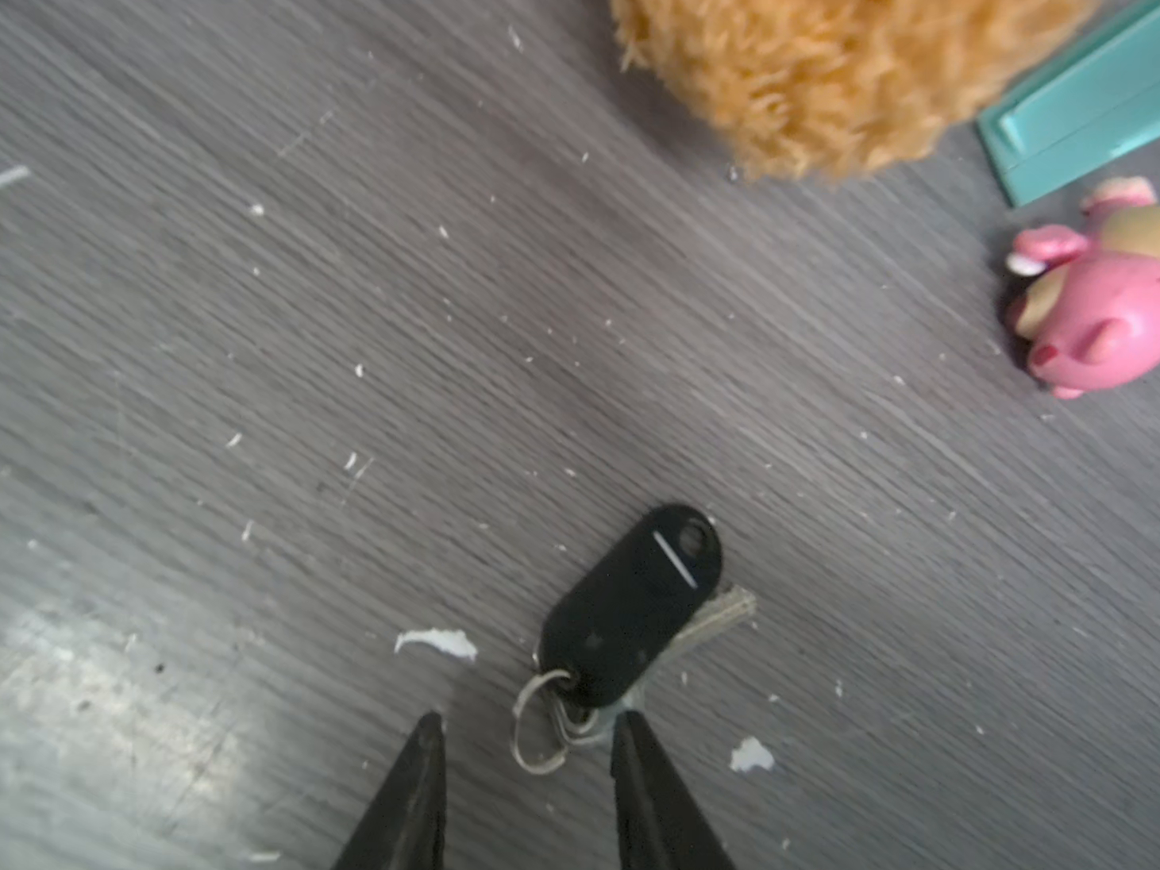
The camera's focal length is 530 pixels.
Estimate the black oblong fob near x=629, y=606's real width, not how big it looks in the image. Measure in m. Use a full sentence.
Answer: In reality, the black oblong fob near x=629, y=606 is 0.021 m wide.
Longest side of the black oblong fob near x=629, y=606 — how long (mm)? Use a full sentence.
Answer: The overall length of the black oblong fob near x=629, y=606 works out to 44 mm.
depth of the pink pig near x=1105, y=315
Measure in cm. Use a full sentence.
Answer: From where the picture was taken, the pink pig near x=1105, y=315 is about 13.0 cm away.
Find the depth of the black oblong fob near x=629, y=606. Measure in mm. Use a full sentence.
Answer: Relative to the camera, the black oblong fob near x=629, y=606 sits at a depth of 112 mm.
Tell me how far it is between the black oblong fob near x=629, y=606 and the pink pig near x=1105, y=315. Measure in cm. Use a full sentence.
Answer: The distance of the black oblong fob near x=629, y=606 from the pink pig near x=1105, y=315 is about 13.6 cm.
